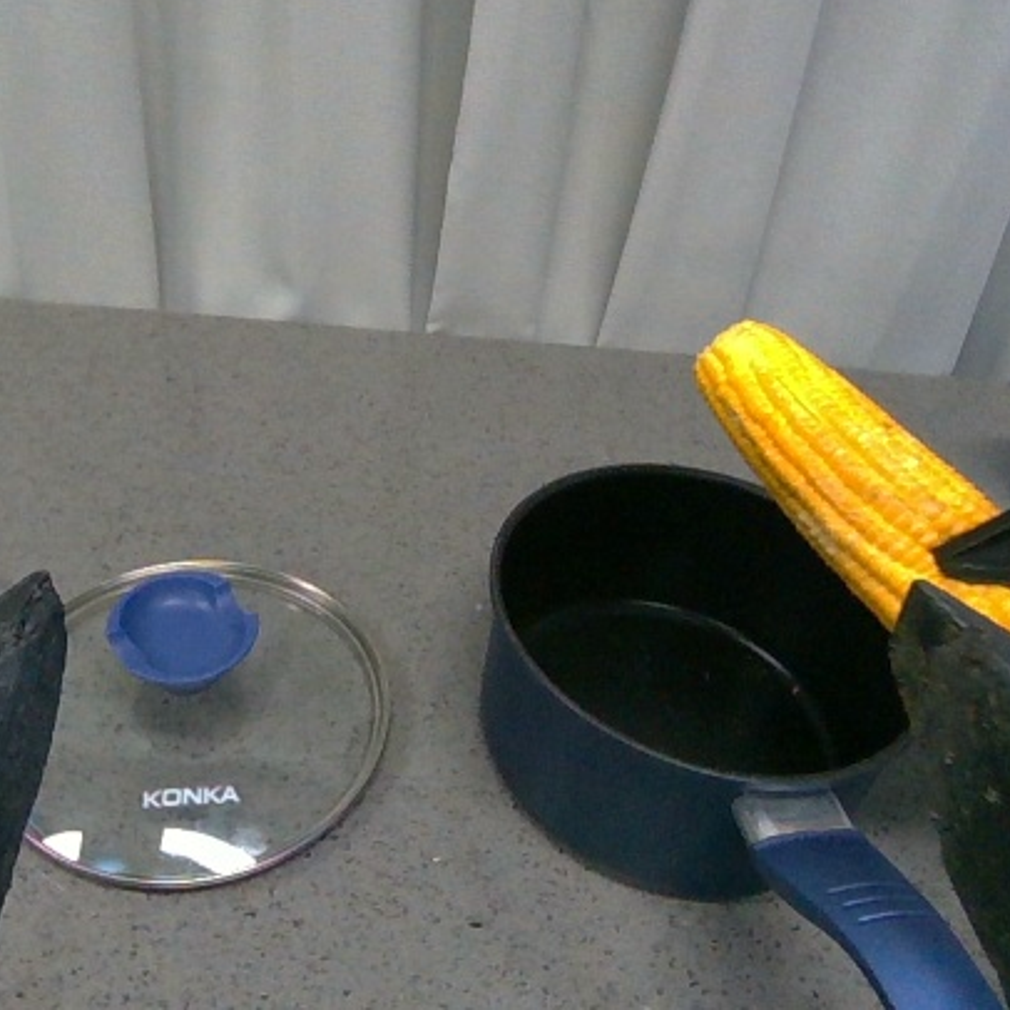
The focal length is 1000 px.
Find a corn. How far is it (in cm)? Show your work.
Location: (847, 473)
Edges: (827, 559), (934, 452)
Apparent size = sqrt((934 - 827)^2 + (559 - 452)^2) = 151 px
Actual size: about 4.5 cm
Depth = focal length * actual size / apparent size = 1000 * 4.5 / 151 = 29.8 cm
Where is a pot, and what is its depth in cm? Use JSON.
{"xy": [692, 710], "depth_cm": 43.6}
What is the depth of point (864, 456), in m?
0.29
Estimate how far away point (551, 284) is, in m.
0.71
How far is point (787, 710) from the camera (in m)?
0.44
